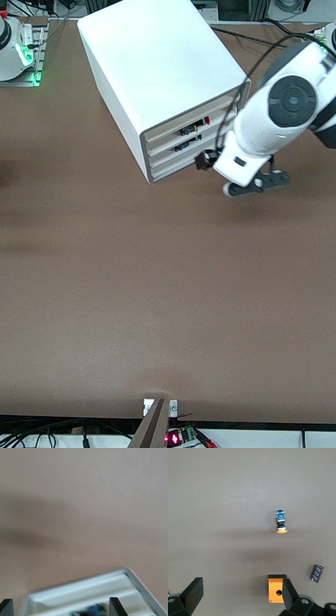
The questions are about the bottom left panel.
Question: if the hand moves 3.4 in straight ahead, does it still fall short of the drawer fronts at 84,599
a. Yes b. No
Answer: a.

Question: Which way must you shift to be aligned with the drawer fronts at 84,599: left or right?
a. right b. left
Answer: a.

